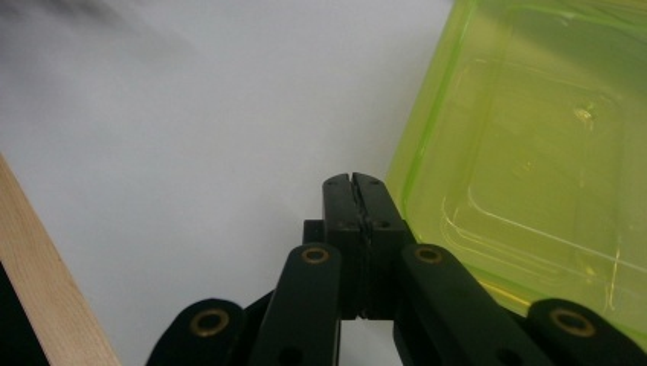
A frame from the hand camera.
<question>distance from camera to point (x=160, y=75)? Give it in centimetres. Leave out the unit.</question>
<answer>19.6</answer>
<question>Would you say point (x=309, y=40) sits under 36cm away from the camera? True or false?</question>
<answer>true</answer>
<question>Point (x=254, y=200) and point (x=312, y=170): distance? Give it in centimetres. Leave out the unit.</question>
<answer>3.2</answer>
